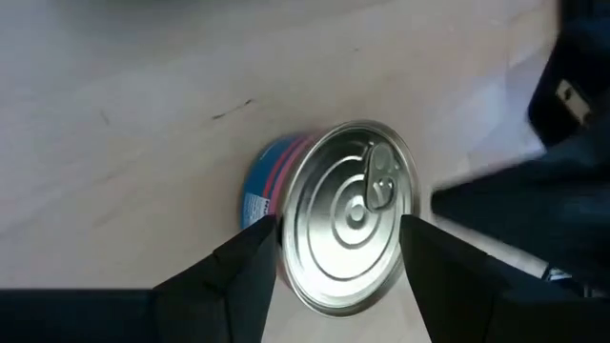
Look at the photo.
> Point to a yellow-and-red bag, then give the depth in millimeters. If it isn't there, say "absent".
absent
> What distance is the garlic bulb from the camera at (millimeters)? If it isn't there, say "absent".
absent
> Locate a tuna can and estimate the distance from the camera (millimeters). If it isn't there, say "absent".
<348, 229>, 132 millimetres
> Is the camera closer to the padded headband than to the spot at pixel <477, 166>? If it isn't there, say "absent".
absent
